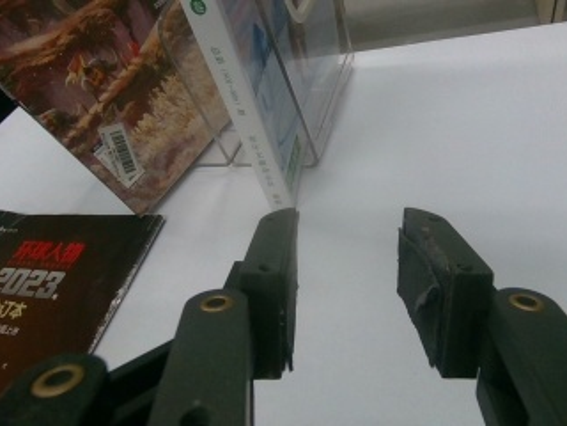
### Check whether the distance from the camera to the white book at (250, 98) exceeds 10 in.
no

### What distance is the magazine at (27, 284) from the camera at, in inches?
12.7 in

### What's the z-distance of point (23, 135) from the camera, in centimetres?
52.5 cm

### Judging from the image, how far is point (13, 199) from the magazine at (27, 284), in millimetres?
146 mm

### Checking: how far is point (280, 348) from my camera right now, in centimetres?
7.7 cm

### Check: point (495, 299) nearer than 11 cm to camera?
yes

